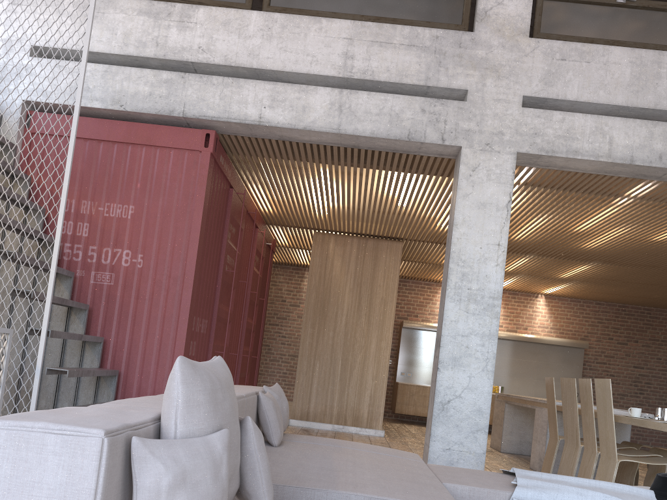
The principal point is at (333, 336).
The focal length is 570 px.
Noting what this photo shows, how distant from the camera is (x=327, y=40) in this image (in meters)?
5.56

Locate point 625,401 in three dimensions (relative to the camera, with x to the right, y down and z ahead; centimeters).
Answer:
(667, 149, 1304)

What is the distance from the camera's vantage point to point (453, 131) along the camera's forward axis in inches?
216

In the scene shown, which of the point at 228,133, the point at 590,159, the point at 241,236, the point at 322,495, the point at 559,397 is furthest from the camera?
the point at 559,397

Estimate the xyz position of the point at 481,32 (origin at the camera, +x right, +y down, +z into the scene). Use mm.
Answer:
(1434, -2941, 5526)

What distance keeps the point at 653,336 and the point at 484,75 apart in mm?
9951

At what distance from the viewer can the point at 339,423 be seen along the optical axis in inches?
363

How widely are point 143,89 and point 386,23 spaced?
97.5 inches

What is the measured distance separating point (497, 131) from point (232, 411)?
15.2 feet

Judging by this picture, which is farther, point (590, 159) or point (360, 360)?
point (360, 360)

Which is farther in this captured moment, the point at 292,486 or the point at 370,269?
the point at 370,269

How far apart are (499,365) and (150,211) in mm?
9188

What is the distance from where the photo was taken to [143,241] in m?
5.62

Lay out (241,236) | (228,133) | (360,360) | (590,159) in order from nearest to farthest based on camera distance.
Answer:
(590,159), (228,133), (241,236), (360,360)

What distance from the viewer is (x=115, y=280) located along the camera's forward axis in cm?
560

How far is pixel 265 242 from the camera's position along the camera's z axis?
367 inches

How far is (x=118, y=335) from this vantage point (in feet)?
18.3

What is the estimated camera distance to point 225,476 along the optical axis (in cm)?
165

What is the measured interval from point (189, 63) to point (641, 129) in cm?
441

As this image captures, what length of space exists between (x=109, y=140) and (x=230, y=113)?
126 cm

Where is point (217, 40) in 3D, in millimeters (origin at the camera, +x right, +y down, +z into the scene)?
(-1139, -2895, 5596)

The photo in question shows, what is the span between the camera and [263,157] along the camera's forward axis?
6.50m

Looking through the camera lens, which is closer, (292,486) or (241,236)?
(292,486)
